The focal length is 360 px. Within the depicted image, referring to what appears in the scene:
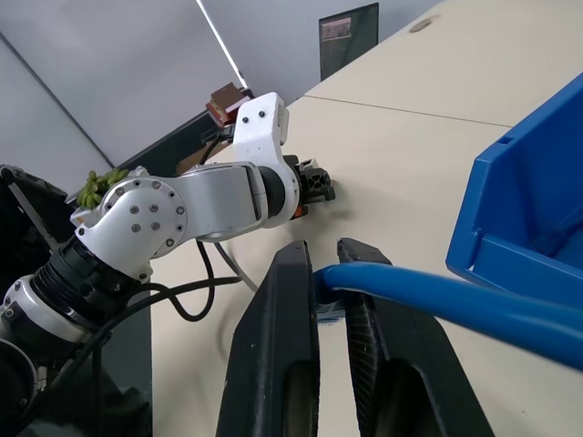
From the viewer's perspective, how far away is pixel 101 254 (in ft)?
0.74

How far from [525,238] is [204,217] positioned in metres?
0.19

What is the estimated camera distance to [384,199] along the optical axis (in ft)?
1.07

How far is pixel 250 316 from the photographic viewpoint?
0.07 metres

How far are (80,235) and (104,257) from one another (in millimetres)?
22

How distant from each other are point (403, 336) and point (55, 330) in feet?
0.78

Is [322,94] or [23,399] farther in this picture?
[322,94]

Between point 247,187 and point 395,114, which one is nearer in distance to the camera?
point 247,187

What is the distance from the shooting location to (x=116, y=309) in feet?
0.80

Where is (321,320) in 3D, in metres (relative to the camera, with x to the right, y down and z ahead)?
(0.009, 0.026, 0.094)

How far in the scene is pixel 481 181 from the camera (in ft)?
0.51

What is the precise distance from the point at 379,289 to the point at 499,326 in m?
0.02

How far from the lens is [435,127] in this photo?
0.37 metres

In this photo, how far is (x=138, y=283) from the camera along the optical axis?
0.25 meters

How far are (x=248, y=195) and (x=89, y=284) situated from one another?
4.74 inches

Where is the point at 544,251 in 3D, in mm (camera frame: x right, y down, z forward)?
(140, 17, 193)

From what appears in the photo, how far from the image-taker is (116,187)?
0.756 ft

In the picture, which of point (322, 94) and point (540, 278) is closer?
point (540, 278)

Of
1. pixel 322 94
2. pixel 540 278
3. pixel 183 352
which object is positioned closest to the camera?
pixel 540 278

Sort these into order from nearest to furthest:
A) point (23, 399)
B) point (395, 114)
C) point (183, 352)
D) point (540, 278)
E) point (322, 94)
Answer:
point (540, 278) → point (23, 399) → point (183, 352) → point (395, 114) → point (322, 94)

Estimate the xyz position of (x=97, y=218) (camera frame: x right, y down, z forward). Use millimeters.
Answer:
(-122, -1, 231)

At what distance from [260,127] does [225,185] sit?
0.251 feet

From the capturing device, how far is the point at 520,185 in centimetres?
16.9
